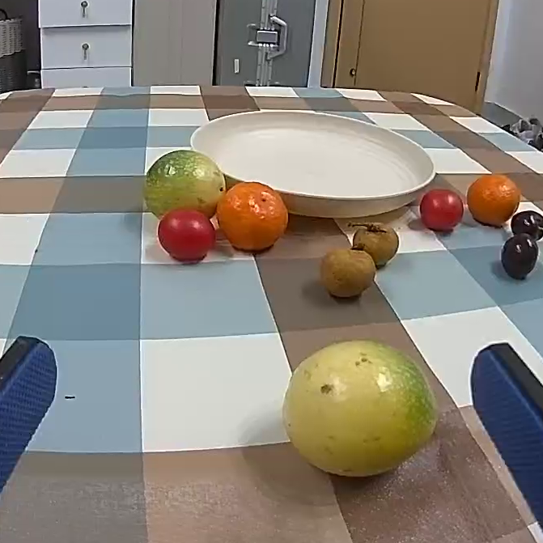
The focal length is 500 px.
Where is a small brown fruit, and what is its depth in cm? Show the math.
Pixel: (345, 269)
Endpoints: (320, 273), (375, 273)
Apparent size = 375 - 320 = 55 px
Actual size: about 2.9 cm
Distance from the camera = focal length * actual size / apparent size = 500 * 2.9 / 55 = 26.4 cm
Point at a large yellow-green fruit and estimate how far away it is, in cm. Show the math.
Pixel: (183, 178)
Endpoints: (144, 183), (225, 183)
Apparent size = 225 - 144 = 81 px
Actual size: about 5.0 cm
Distance from the camera = focal length * actual size / apparent size = 500 * 5.0 / 81 = 30.9 cm
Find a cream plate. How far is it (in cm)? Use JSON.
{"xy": [331, 163], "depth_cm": 43.1}
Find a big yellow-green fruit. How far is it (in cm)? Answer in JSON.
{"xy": [358, 400], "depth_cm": 14.3}
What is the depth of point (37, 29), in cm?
172.7
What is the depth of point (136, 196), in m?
0.358
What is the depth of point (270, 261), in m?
0.292
